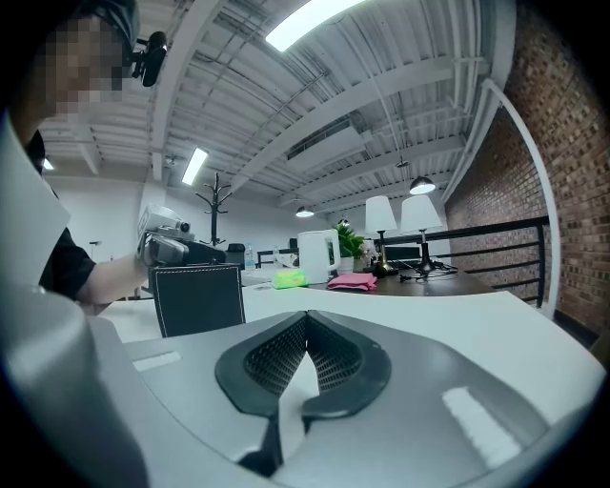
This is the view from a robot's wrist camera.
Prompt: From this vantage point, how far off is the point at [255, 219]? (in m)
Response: 4.011

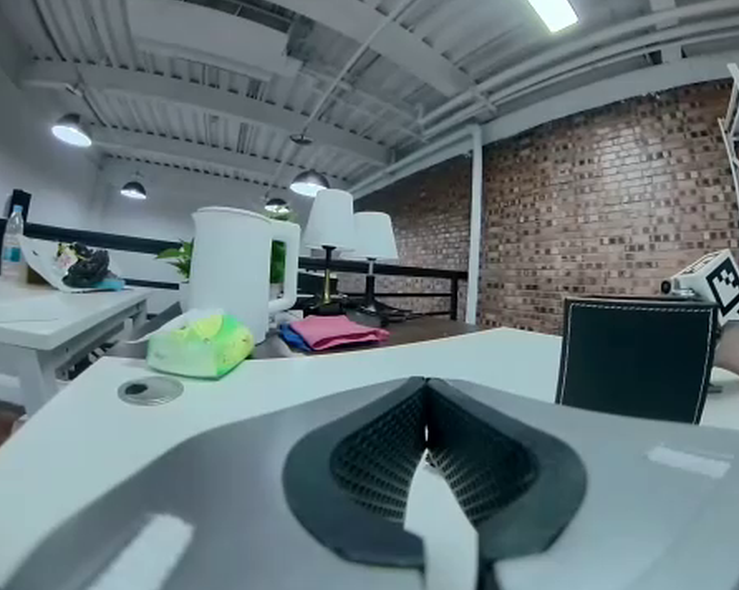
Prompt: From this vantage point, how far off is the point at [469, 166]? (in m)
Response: 2.356

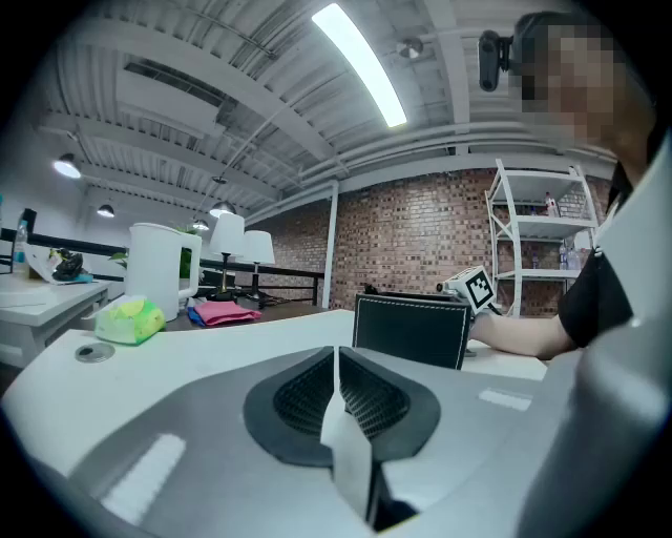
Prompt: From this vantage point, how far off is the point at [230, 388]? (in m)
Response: 0.052

